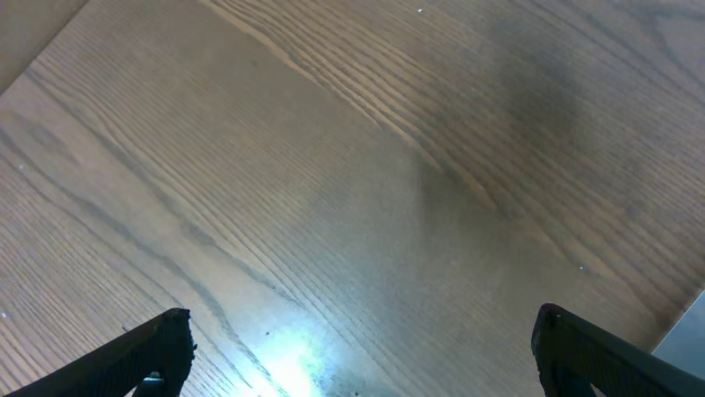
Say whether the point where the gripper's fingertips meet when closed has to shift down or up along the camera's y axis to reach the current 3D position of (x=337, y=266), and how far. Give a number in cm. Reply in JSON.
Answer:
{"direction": "down", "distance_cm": 2.9}

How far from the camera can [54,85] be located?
40.6 cm

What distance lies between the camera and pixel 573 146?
1.112ft

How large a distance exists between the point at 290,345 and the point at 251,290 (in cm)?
6.3

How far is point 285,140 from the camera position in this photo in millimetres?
367

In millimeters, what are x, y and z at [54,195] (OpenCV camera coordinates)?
(-324, -4, 381)

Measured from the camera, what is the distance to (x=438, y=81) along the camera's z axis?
364mm

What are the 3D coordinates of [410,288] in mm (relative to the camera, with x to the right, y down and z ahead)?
(51, 82, 329)

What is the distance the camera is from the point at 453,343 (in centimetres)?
31.7

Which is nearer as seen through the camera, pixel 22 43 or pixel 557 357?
pixel 557 357

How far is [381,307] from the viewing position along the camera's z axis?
32.9 centimetres

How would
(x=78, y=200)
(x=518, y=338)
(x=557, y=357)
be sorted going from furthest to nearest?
(x=78, y=200) > (x=518, y=338) > (x=557, y=357)

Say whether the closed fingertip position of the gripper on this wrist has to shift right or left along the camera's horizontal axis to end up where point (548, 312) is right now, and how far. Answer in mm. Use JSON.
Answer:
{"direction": "right", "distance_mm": 49}

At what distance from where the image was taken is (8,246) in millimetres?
376

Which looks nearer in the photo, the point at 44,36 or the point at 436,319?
the point at 436,319

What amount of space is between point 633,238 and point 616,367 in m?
0.325

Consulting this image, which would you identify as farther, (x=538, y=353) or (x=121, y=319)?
(x=121, y=319)

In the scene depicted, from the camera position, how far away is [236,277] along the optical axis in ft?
1.135

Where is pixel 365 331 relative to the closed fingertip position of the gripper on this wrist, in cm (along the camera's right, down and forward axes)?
(1.0, 8.7, 23.1)

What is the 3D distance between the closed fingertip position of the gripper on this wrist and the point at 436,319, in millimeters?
250

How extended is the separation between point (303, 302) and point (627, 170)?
1.072 ft

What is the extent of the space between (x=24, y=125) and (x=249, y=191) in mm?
281

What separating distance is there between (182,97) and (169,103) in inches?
0.62

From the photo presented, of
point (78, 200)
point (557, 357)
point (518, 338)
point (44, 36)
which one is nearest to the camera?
point (557, 357)

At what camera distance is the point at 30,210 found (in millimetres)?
381

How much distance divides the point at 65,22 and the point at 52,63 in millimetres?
53

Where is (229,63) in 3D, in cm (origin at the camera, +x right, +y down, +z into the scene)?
(-13.7, -14.8, 38.9)
